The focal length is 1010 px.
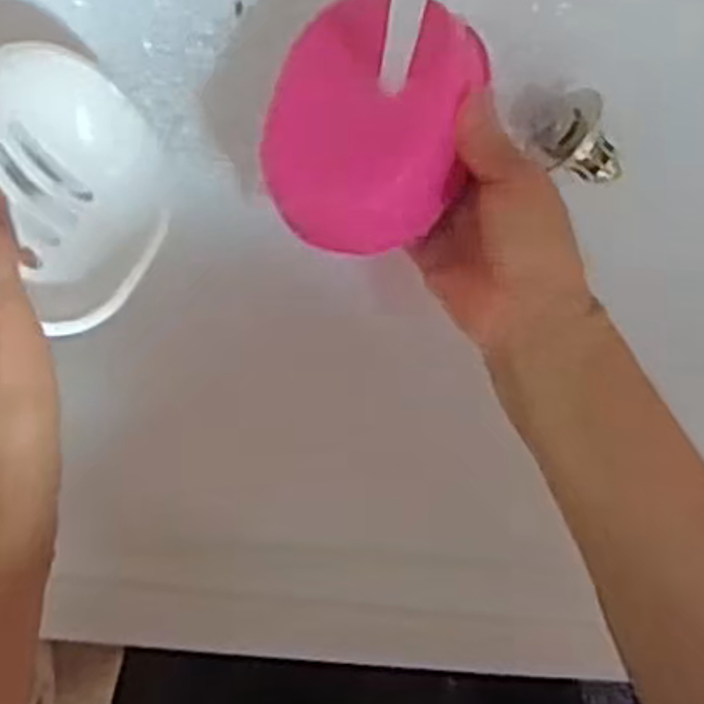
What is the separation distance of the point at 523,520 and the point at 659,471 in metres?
0.107

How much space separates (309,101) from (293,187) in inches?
1.65

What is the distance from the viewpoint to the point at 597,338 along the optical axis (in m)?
0.424

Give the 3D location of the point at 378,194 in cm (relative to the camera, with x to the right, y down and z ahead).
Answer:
(1.3, -7.5, 47.5)

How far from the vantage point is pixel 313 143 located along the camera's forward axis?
0.471m

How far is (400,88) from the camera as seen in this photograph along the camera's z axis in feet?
1.530

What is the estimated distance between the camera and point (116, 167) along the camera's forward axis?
500mm

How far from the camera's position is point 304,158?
1.551ft

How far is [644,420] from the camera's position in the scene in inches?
16.05

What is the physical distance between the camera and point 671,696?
0.385 m

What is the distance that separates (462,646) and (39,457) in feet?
0.701

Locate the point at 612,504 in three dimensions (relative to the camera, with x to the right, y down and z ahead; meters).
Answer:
(0.102, 0.058, 0.398)

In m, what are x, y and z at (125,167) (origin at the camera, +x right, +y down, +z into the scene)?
(-0.109, -0.092, 0.502)

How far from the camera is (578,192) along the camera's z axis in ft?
1.936

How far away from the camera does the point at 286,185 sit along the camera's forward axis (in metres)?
0.482

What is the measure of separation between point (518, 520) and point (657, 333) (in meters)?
0.157

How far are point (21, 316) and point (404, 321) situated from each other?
0.197 meters
